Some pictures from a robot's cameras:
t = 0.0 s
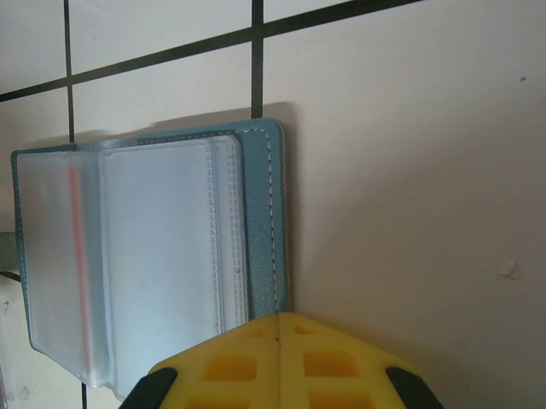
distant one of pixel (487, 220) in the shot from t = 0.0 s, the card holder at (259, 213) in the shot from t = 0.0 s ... card holder at (259, 213) in the shot from t = 0.0 s
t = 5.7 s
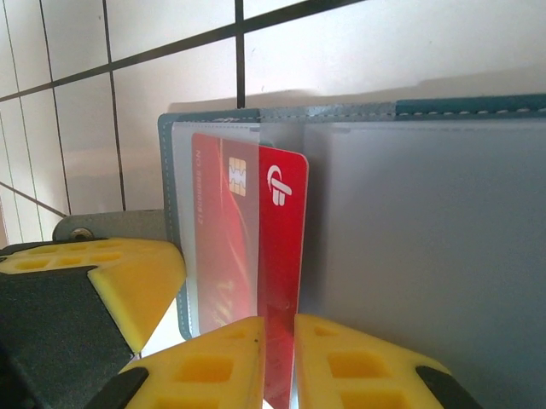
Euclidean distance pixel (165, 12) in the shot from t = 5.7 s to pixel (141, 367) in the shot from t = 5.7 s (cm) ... 13
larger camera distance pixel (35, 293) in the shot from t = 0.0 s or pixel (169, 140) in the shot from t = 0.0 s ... pixel (35, 293) in the shot from t = 0.0 s
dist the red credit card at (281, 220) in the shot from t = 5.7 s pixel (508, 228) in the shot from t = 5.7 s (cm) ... 5
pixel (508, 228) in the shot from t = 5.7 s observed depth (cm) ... 6
